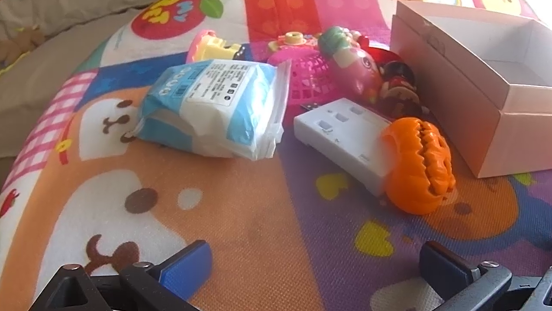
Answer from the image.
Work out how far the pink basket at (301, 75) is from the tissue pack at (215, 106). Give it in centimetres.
8.4 cm.
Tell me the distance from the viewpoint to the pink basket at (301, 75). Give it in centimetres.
24.6 cm.
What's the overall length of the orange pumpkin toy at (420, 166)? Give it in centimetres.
5.5 cm.
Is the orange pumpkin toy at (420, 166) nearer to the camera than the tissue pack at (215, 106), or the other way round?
The orange pumpkin toy.
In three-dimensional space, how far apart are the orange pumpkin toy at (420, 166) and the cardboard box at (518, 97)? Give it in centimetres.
7.5 cm.
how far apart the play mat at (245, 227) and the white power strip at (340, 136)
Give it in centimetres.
7.9 cm.
